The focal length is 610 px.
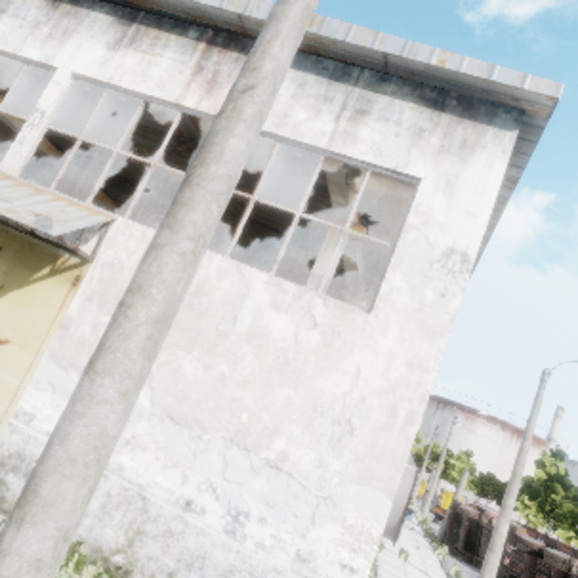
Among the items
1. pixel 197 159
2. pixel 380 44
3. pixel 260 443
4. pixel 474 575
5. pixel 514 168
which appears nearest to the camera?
pixel 197 159

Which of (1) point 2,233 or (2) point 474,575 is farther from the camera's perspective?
(2) point 474,575

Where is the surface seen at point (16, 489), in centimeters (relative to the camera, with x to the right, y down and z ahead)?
(-461, 329, 1058)

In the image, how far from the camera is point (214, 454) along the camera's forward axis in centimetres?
1028

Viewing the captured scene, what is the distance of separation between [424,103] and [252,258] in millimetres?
23536

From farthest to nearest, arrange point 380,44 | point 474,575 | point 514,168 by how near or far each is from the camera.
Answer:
point 474,575 → point 514,168 → point 380,44

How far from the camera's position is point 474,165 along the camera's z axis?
10837 millimetres

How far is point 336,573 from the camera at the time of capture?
9.65 m

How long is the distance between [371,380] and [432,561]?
945 inches

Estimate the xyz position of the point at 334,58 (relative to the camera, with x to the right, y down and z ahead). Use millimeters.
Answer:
(910, -4668, 11793)

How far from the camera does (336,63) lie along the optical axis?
38.5 feet

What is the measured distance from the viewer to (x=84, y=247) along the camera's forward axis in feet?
37.7

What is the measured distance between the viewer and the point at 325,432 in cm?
1013

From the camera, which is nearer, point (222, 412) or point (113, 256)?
point (222, 412)

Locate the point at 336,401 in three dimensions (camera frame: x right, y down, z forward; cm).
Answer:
(73, 172, 1021)

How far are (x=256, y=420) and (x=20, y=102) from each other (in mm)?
18989

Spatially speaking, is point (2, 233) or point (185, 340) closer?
point (185, 340)

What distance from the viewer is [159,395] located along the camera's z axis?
34.8ft

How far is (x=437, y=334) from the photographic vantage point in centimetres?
1024

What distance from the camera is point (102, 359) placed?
4.10 metres

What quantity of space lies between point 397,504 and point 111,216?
1102 cm

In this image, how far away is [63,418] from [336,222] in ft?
39.4

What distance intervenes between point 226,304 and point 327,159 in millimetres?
3710
